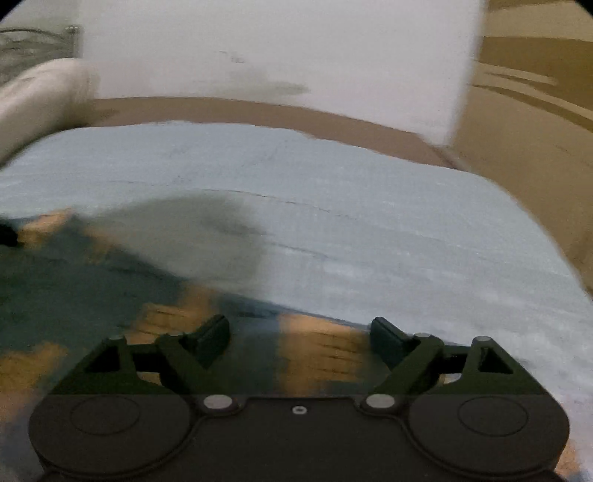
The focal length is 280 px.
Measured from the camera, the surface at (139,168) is 34.1 centimeters away.
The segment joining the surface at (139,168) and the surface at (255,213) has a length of 21.5 centimeters.
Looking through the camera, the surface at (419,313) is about 19.9 centimeters away.
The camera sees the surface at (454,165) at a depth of 88.0 centimeters.
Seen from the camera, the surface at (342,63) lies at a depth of 102.8 centimeters.
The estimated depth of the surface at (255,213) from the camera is 27.9 centimeters.
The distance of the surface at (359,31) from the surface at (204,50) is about 73.7 centimeters.
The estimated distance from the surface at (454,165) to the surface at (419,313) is 91.5 centimeters.
